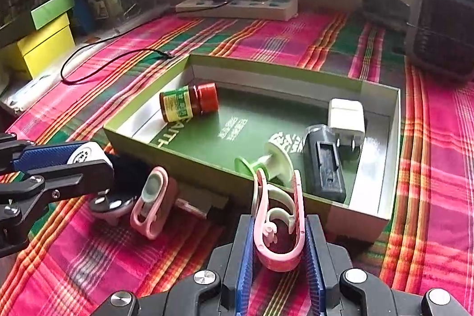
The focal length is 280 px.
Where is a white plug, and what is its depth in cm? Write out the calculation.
Pixel: (345, 118)
Edges: (327, 125), (365, 125)
Size in pixels = 365 - 327 = 38 px
Physical size: about 3.3 cm
Depth = focal length * physical size / size in pixels = 280 * 3.3 / 38 = 24.3 cm
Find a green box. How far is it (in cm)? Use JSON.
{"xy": [395, 141], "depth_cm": 20.9}
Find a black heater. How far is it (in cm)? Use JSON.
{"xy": [451, 28], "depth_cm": 28.2}
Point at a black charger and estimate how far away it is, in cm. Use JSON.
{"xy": [325, 163], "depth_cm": 20.1}
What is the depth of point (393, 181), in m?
0.17
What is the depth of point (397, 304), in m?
0.07
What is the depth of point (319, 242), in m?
0.10
